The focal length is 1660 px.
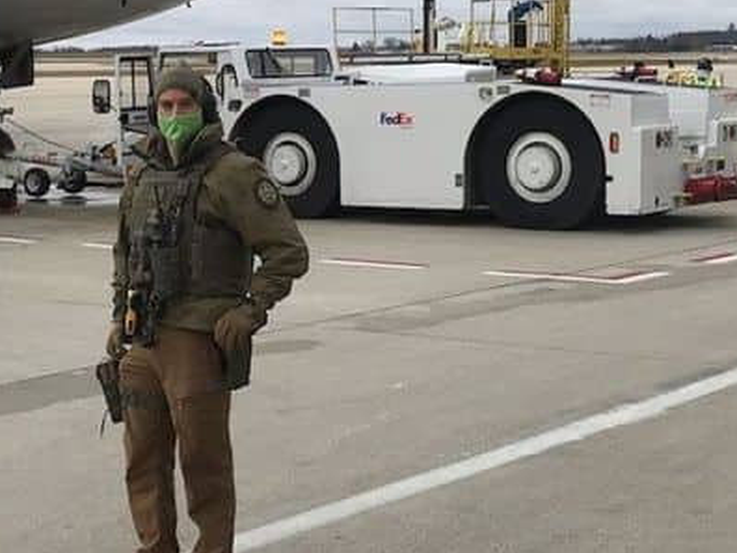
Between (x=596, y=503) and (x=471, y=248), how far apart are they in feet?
27.0

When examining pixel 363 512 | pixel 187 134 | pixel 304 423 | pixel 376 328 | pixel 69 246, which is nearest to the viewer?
pixel 187 134

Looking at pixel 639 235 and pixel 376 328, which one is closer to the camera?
pixel 376 328

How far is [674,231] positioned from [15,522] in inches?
440

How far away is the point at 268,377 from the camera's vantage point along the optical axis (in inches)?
336

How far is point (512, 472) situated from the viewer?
6.67m

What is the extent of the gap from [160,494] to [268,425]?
2571 mm

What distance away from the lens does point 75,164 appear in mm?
18212

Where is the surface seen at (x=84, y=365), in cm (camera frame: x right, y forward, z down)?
(-151, 876, 48)

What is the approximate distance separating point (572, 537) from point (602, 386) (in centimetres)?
265

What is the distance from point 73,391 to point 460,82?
852 cm

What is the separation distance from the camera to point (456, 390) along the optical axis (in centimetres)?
824

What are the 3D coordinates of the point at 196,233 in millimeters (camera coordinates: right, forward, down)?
(-491, 4710, -122)

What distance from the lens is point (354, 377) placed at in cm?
857

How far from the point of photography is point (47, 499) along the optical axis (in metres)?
6.16

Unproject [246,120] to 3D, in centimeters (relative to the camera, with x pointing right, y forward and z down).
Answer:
(-126, 1700, -161)

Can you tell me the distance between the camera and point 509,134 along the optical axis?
15894mm

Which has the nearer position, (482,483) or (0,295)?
(482,483)

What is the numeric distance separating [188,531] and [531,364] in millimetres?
3515

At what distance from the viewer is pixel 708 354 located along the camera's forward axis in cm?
934

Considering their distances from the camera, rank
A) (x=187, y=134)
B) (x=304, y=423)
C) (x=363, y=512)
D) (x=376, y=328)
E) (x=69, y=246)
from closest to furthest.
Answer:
1. (x=187, y=134)
2. (x=363, y=512)
3. (x=304, y=423)
4. (x=376, y=328)
5. (x=69, y=246)

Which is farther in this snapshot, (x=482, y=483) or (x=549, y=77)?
(x=549, y=77)

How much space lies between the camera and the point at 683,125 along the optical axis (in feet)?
54.5
